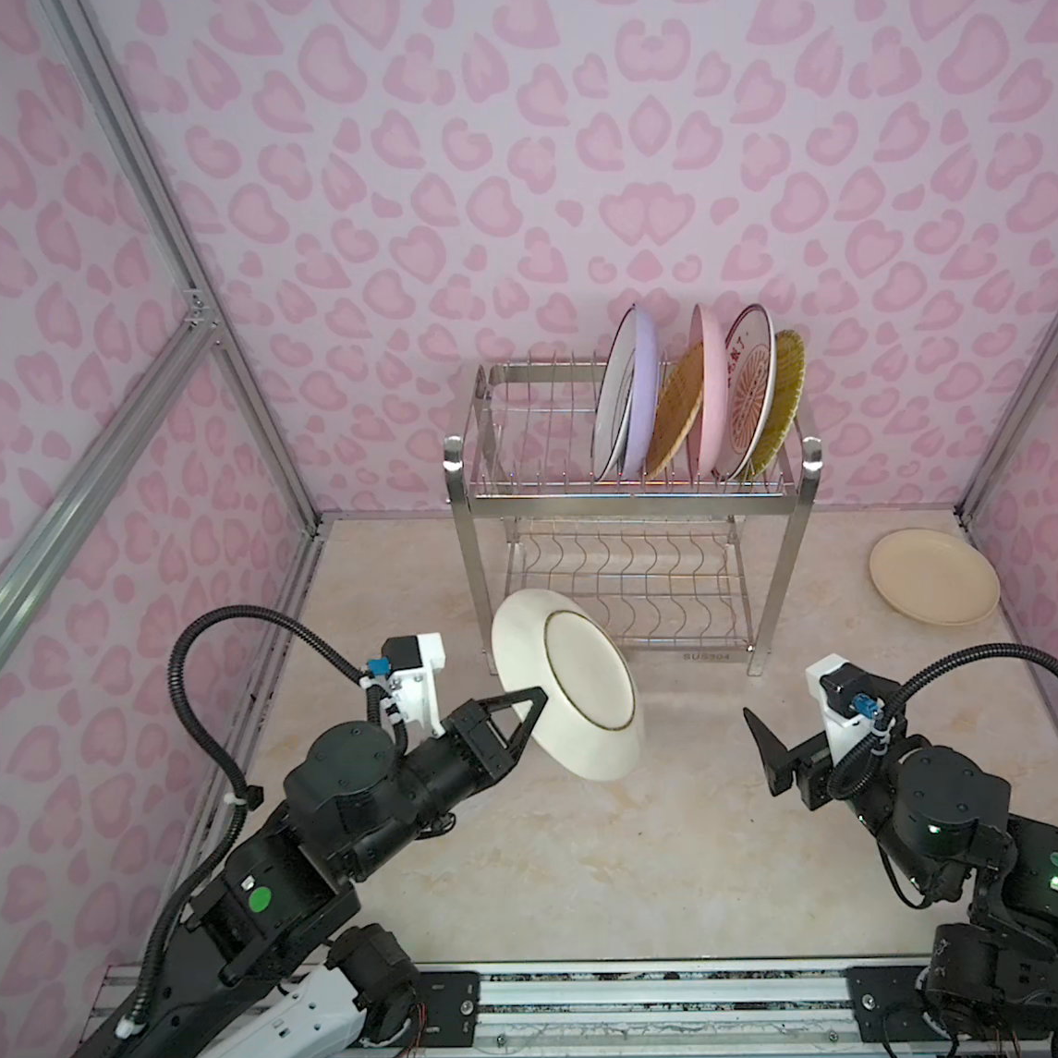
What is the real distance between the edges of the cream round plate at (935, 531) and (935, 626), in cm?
19.5
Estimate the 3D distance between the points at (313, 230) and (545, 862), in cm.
85.8
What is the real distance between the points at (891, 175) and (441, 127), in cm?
54.8
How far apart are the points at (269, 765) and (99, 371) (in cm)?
52.4
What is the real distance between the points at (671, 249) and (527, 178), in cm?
20.5
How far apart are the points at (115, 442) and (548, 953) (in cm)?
74.7
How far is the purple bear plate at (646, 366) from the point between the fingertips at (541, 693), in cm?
34.0
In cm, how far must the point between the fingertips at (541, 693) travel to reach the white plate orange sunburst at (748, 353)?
47.6
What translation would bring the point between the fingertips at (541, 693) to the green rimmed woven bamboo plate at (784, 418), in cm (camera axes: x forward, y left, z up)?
9.4, -24.6, 27.3
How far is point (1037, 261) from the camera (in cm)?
92.8
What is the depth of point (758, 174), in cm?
85.6
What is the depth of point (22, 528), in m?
0.671
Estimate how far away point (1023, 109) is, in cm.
79.6
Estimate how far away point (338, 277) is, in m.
0.937
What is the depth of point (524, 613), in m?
0.691
